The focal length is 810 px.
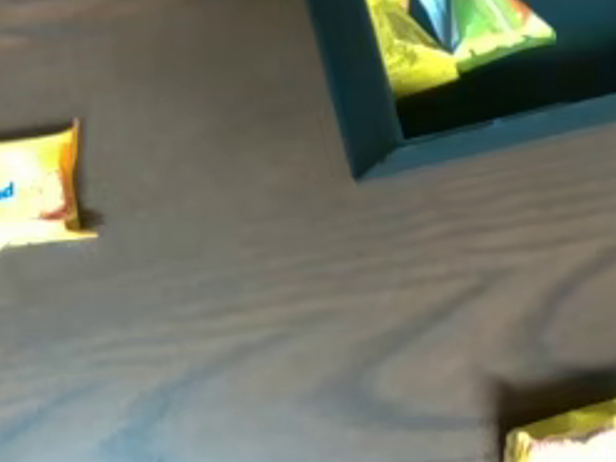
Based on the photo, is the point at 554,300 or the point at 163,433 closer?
the point at 163,433

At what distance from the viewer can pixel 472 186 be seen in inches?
17.06

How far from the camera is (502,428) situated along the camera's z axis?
0.422m

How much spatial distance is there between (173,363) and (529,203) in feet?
0.659

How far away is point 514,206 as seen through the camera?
435 millimetres

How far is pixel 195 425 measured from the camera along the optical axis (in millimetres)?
400

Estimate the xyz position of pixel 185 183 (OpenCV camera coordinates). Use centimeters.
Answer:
(-6.4, -2.4, 41.3)

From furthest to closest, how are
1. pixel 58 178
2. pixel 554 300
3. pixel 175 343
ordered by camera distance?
pixel 554 300 > pixel 175 343 > pixel 58 178

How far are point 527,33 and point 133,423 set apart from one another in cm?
27.4

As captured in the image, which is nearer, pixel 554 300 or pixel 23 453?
pixel 23 453

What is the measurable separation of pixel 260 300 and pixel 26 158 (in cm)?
13.6

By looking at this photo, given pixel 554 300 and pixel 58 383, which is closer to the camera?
pixel 58 383

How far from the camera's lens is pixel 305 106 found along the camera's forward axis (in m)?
0.426

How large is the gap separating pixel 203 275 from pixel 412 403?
0.403ft

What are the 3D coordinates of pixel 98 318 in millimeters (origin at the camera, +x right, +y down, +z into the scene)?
(-106, 44, 399)

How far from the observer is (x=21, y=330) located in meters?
0.393

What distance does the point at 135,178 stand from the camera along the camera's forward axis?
409 mm

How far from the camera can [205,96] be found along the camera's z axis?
41.9 cm

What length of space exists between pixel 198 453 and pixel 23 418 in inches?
3.49

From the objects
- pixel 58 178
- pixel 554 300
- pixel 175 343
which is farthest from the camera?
pixel 554 300

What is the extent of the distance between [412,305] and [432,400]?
0.048 metres

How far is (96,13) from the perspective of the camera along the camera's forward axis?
0.416 m

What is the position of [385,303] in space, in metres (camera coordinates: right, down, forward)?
(0.037, 0.037, 0.420)
